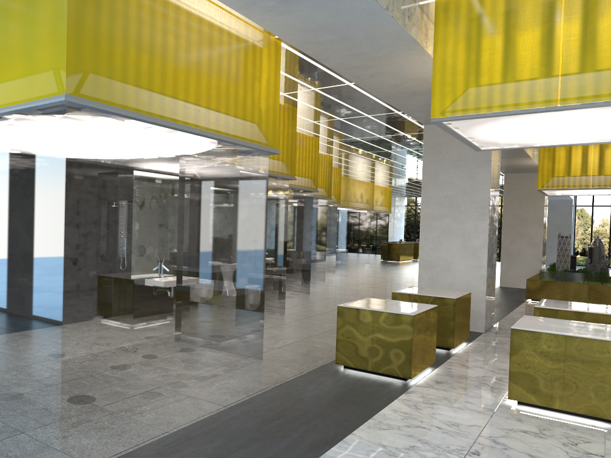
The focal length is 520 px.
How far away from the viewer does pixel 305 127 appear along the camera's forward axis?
18.1 meters

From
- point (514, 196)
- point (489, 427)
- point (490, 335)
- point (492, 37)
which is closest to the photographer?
point (489, 427)

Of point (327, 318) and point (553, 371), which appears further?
point (327, 318)

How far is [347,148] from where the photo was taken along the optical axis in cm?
2283

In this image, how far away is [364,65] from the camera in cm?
955

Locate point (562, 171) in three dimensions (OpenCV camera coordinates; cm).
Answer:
(882, -201, 2110)

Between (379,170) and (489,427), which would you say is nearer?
(489,427)

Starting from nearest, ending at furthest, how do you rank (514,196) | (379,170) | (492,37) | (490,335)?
(492,37), (490,335), (514,196), (379,170)

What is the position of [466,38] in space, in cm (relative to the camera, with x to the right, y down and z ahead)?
(220, -270, 815)

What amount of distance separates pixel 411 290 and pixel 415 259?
1474 inches

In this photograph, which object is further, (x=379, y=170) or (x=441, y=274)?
(x=379, y=170)

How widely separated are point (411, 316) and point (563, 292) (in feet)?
47.0

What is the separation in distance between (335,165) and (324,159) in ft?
15.7

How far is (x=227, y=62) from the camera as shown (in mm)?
8244

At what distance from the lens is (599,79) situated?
7494mm

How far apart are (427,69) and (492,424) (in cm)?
591

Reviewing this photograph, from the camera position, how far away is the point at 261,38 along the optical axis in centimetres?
917

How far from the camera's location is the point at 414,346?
358 inches

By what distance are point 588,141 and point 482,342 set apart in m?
5.03

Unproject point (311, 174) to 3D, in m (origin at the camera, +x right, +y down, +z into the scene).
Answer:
(0.17, -2.01, 19.69)

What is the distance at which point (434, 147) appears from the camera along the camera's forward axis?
15011mm

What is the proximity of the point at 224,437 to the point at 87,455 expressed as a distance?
161cm

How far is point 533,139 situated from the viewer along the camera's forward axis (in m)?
10.1
